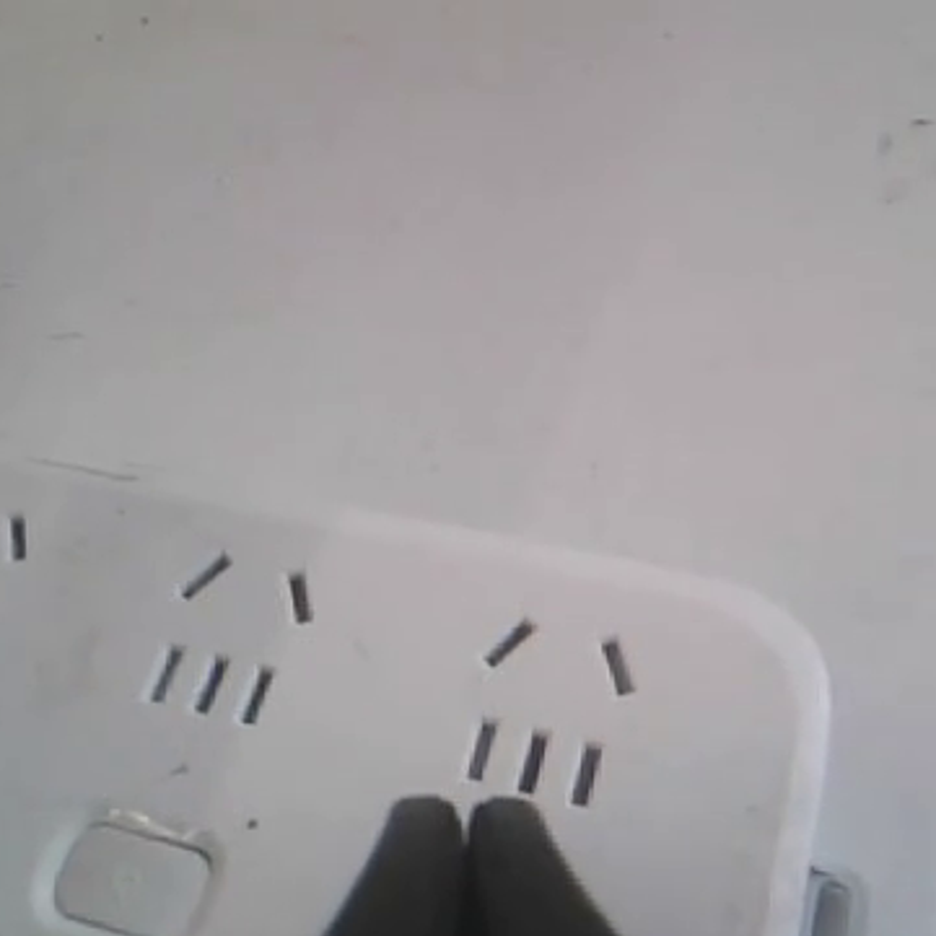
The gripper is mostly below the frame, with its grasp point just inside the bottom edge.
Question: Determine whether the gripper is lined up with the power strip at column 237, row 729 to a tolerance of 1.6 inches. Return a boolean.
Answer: true

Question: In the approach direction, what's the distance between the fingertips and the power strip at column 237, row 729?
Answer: approx. 1.0 inches

